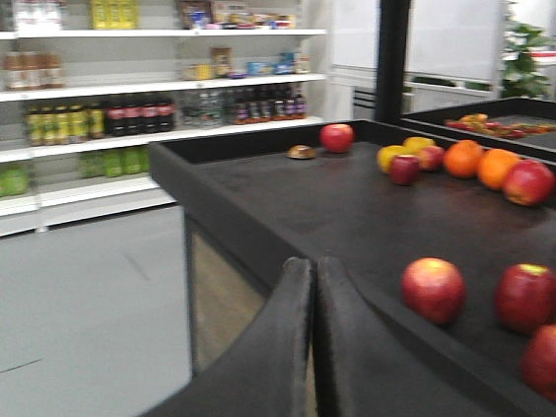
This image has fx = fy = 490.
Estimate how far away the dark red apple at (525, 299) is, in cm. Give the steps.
True size: about 7.9 cm
Endpoints: (521, 332), (531, 265)
Size in pixels = sqrt((531 - 521)^2 + (332 - 265)^2) = 68 px
Distance = focal length * true size / size in pixels = 490 * 7.9 / 68 = 56.9 cm
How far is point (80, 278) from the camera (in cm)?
211.0
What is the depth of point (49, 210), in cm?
259.4
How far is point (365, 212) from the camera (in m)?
0.995
